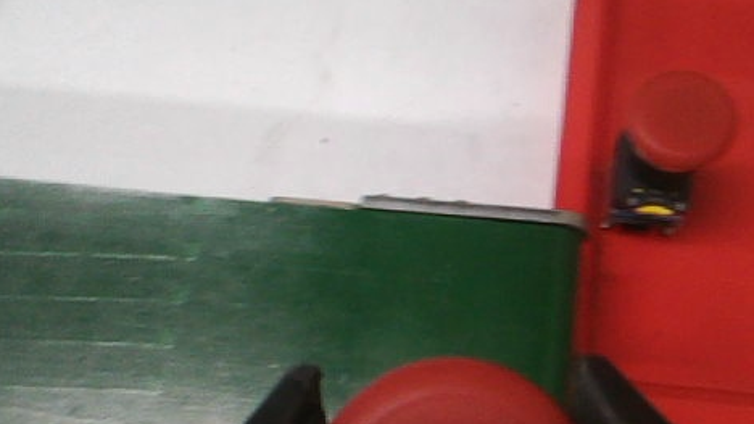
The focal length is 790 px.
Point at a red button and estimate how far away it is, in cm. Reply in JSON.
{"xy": [682, 120], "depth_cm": 27.8}
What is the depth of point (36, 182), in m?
0.283
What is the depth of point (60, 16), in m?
0.396
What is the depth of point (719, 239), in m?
0.340
